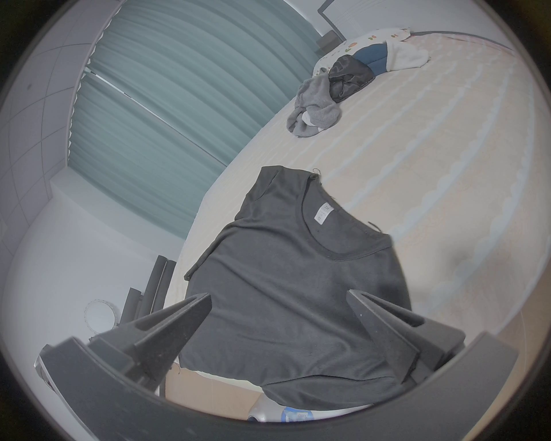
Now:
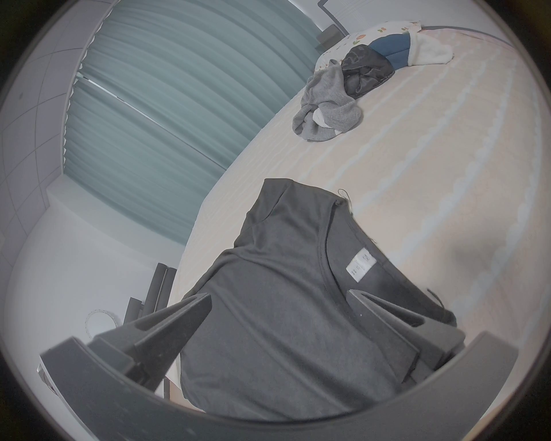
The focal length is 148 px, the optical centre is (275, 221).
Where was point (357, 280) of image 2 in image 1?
[321, 223]
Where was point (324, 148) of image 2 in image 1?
[309, 142]
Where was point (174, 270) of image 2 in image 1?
[173, 262]
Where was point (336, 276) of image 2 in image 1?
[307, 223]
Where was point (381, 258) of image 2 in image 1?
[337, 207]
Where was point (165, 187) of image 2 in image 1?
[168, 181]
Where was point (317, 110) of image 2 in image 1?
[305, 111]
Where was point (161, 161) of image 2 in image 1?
[166, 155]
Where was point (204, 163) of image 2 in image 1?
[207, 159]
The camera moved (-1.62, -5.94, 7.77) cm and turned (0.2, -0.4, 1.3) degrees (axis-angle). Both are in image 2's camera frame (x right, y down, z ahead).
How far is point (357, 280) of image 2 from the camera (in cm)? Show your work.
Match in image 1: (321, 223)
Lens distortion: too large to triangulate
Depth ≈ 13.8 cm
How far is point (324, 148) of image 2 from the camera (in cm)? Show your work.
Match in image 1: (309, 142)
Lens distortion: too large to triangulate
Depth ≈ 29.4 cm
